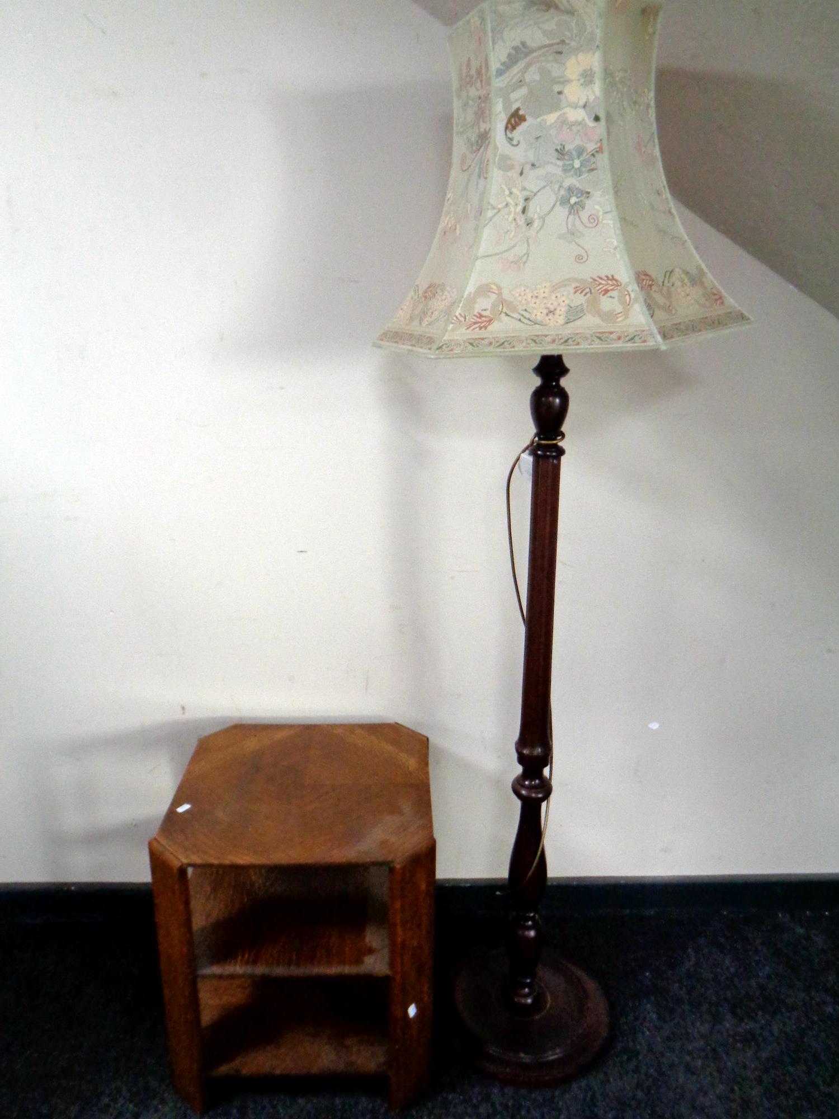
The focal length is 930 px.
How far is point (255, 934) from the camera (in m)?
1.51
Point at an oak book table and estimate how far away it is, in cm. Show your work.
Position in the image: (296, 907)
Edges: (286, 1072), (310, 726)
Apparent size = sqrt((310 - 286)**2 + (1072 - 726)**2) = 347 px
Real size ~ 56.5 cm
Distance = focal length * real size / apparent size = 930 * 56.5 / 347 = 151.4 cm
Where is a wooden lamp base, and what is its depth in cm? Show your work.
Position in the image: (522, 976)
Edges: (528, 1082), (550, 355)
Apparent size = sqrt((550 - 528)**2 + (1082 - 355)**2) = 727 px
Real size ~ 123.8 cm
Distance = focal length * real size / apparent size = 930 * 123.8 / 727 = 158.4 cm
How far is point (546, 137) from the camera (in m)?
1.12
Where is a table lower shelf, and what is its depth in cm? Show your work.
Position in the image: (294, 1026)
Edges: (202, 1024), (386, 1026)
Apparent size = sqrt((386 - 202)**2 + (1026 - 1024)**2) = 184 px
Real size ~ 31.4 cm
Distance = focal length * real size / apparent size = 930 * 31.4 / 184 = 158.7 cm
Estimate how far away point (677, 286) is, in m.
1.18
